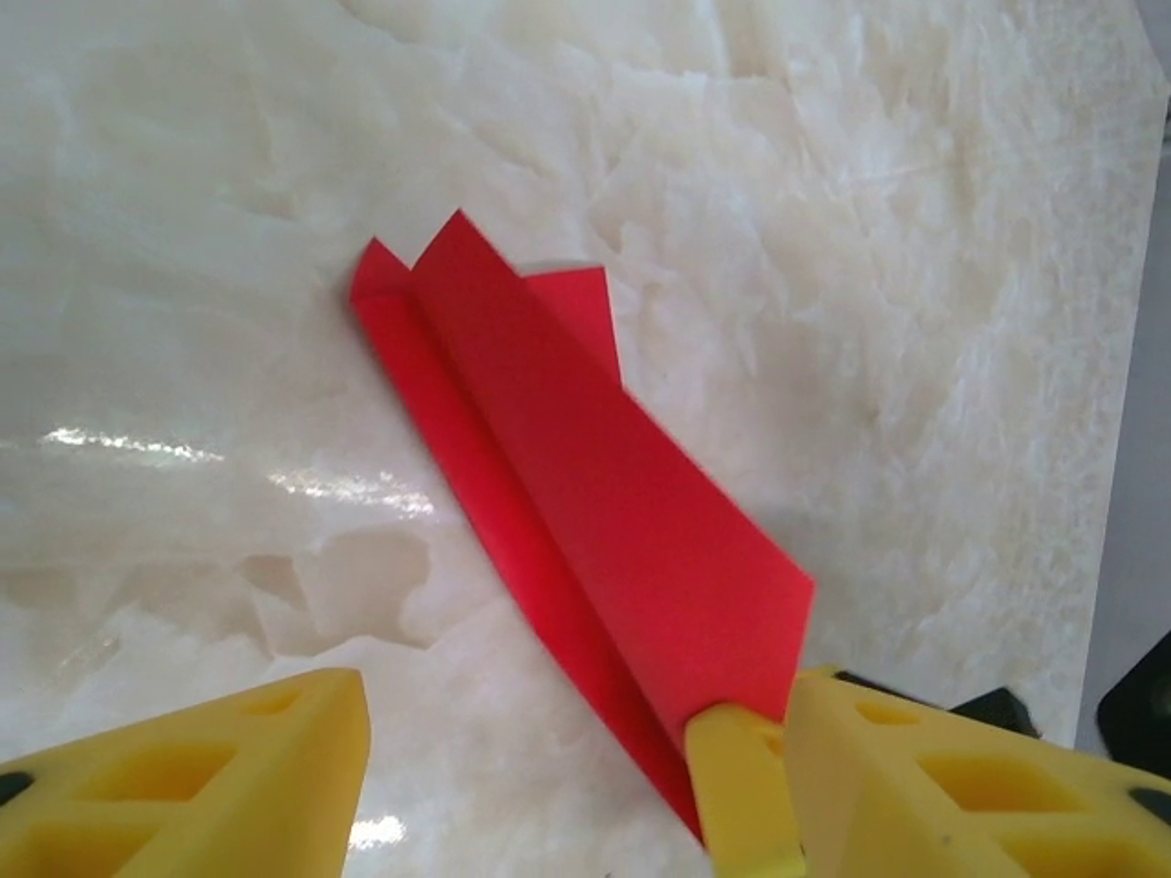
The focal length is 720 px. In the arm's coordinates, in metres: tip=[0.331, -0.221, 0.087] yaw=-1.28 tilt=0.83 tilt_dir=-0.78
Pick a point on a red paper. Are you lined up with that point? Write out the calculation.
Red paper: pixel (668, 608)
Spot straight below the gripper: (329, 586)
Error right in the image ≈ 0.054 m
Error up in the image ≈ -0.006 m
Image right, in the arm's axes = (cos(yaw), sin(yaw)) = (cos(-1.28), sin(-1.28)) = (0.287, -0.958)
Image up, in the arm's axes = (-sin(yaw), cos(yaw)) = (0.958, 0.287)
Move = error right · image right + error up · image up = 0.054 · (0.287, -0.958) + (-0.006) · (0.958, 0.287) = (0.010, -0.053) m
Target = tip + move = (0.331, -0.221) + (0.010, -0.053) = (0.341, -0.274) m
Length of the move = √(0.010² + (-0.053)²) = 0.054 m
Lined up (within 0.02 m)? 0.054 ≥ 0.02, so no
